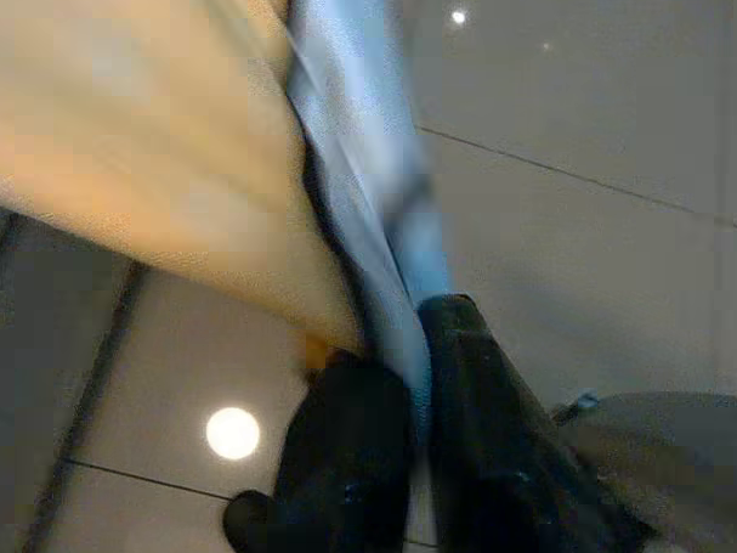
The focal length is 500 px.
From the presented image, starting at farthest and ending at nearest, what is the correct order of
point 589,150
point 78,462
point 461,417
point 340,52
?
1. point 589,150
2. point 78,462
3. point 340,52
4. point 461,417

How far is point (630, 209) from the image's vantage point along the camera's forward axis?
84.4 cm

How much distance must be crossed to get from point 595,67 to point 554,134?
16.4 cm

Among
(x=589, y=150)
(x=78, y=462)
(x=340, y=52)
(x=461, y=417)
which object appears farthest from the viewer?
(x=589, y=150)

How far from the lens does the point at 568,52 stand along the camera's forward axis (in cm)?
87.5

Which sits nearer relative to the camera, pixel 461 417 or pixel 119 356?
pixel 461 417

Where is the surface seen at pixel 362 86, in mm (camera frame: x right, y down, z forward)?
(-1, -33, 86)

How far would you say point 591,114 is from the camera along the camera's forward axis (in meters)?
0.862

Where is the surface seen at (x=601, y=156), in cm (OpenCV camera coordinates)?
(40.8, -21.0, 85.2)

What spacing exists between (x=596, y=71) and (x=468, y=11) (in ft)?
0.843

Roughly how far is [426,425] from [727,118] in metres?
1.110

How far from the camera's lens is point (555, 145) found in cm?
84.1

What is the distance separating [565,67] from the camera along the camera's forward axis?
86.9cm

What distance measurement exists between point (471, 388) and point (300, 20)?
68 millimetres

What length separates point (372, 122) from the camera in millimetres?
85

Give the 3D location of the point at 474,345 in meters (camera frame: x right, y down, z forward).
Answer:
(0.015, 0.010, 0.072)

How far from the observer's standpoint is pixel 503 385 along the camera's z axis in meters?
0.067

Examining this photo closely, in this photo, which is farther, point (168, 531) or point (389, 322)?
point (168, 531)

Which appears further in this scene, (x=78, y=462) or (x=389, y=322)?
(x=78, y=462)

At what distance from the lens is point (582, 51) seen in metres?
0.878

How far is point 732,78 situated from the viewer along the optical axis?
0.920 meters

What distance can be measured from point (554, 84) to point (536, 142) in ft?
0.399
